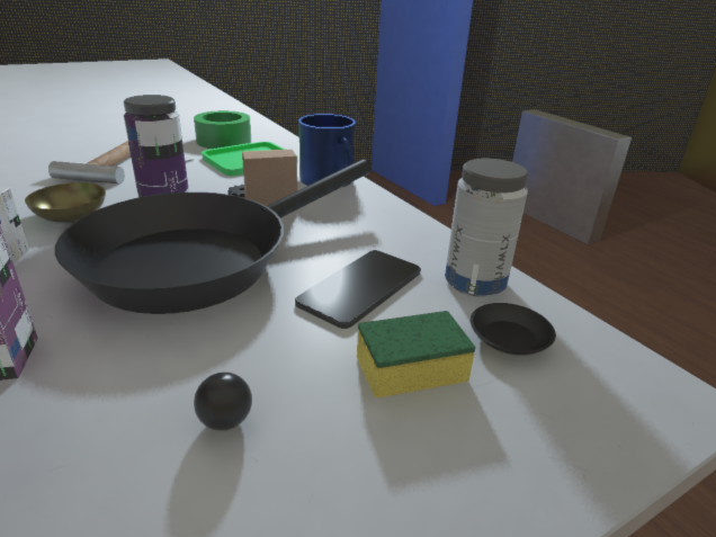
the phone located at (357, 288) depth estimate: 22.1 in
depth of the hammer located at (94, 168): 31.6 in
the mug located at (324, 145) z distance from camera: 31.5 in
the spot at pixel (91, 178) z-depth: 31.7 in
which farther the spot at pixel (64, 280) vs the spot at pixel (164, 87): the spot at pixel (164, 87)
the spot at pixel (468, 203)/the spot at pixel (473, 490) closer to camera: the spot at pixel (473, 490)
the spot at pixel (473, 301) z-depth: 22.2 in
